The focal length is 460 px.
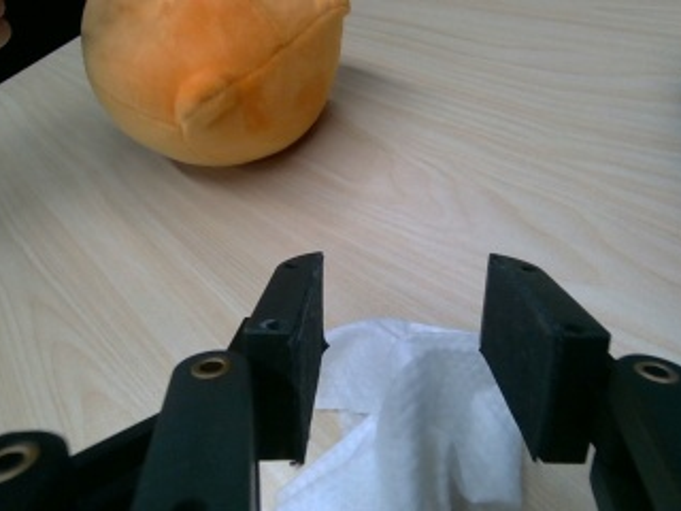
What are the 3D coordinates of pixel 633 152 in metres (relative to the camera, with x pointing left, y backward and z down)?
(-0.131, -0.201, -0.046)

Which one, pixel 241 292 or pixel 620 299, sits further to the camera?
pixel 241 292

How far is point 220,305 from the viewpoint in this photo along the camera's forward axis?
0.216 metres

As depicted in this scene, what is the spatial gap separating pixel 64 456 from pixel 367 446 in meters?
0.104

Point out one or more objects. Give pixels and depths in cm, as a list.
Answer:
- wipe [409,424]: 12.6 cm
- plush [218,81]: 20.6 cm

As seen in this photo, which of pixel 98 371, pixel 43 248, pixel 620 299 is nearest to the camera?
pixel 620 299

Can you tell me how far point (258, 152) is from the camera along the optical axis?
24.7 cm

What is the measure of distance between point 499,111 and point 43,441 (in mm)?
244

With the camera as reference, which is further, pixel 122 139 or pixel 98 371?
pixel 122 139

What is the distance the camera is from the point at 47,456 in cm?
5.4

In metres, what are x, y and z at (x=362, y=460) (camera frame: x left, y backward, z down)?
(-0.007, -0.143, 0.064)

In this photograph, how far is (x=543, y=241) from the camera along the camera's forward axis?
187 mm

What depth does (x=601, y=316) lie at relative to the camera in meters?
0.161

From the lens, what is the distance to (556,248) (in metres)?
0.183

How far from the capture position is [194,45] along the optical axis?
20.5 cm

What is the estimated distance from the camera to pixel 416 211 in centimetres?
21.7

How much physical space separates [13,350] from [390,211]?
0.661 feet

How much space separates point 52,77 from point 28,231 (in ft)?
0.785
